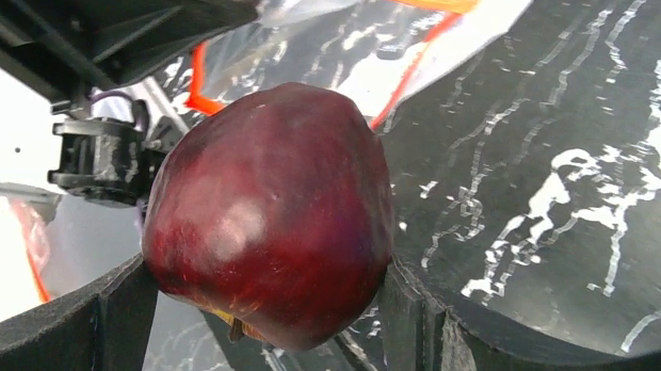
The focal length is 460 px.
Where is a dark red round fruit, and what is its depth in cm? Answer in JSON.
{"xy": [267, 224], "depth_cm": 11.2}
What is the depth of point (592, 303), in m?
0.27
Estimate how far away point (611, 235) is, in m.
0.27
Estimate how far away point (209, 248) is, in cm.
11.4
